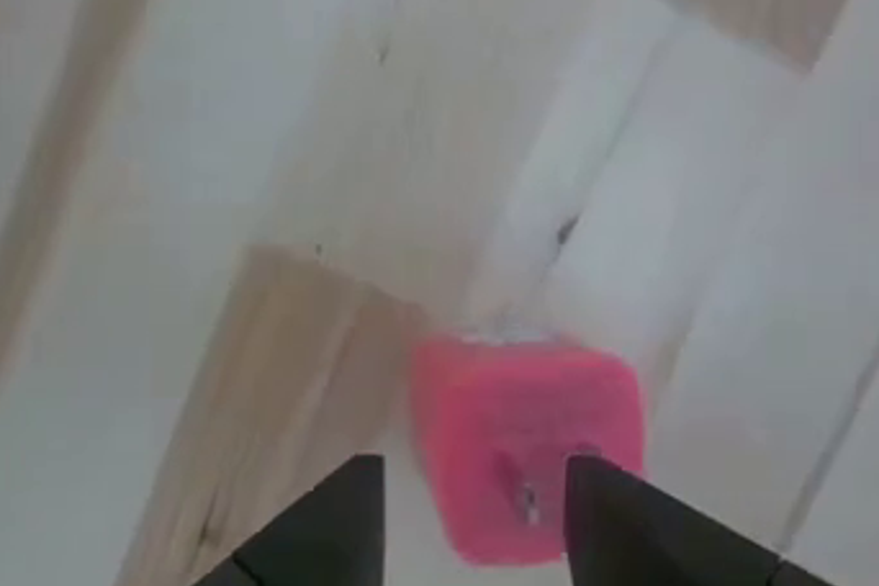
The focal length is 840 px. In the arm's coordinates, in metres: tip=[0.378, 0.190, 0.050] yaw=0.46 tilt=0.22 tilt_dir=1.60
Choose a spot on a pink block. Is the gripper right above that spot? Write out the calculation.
Pink block: pixel (525, 445)
Going straight down, the gripper lands at: (454, 436)
Offset right in the picture ≈ 0.011 m
Offset up in the picture ≈ -0.002 m
Picture right, in the arm's axes = (cos(yaw), sin(yaw)) = (cos(0.46), sin(0.46)) = (0.896, 0.444)
Picture up, in the arm's axes = (-sin(yaw), cos(yaw)) = (-0.444, 0.896)
Move = offset right × picture right + offset up × picture up = 0.011 × (0.896, 0.444) + (-0.002) × (-0.444, 0.896) = (0.011, 0.003) m
Goal = tip + move = (0.378, 0.190) + (0.011, 0.003) = (0.389, 0.193) m
Distance to move = √(0.011² + 0.003²) = 0.011 m
Lined up (within 0.02 m)? 0.011 < 0.02, so yes
